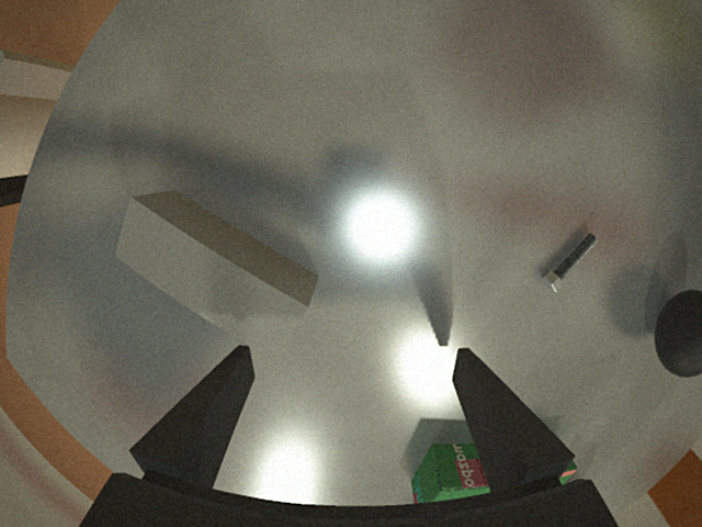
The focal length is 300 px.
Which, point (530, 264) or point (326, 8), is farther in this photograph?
point (530, 264)

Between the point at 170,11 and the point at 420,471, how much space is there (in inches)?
10.99

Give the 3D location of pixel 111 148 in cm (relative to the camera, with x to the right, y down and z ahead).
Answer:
(-11.3, -5.4, 10.3)

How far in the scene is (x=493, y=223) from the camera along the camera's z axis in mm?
113

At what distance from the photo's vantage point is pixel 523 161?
0.345 ft

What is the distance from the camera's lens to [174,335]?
0.426ft

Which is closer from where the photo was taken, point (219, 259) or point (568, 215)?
point (219, 259)

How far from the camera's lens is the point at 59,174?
105 millimetres

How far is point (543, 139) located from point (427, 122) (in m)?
0.053

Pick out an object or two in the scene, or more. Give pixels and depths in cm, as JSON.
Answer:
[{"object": "ball", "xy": [676, 334], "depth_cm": 9.7}, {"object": "bolt", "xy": [568, 264], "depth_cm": 11.0}, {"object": "block", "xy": [216, 269], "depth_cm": 8.8}]

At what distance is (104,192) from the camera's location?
0.359 ft

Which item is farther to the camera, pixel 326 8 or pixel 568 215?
pixel 568 215

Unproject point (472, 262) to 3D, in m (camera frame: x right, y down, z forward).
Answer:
(0.050, 0.000, 0.118)

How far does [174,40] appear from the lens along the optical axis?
90 millimetres

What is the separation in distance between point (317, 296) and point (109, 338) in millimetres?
132

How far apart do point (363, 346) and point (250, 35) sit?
0.461 feet

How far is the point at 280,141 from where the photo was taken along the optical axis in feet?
0.344

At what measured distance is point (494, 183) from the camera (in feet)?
0.355
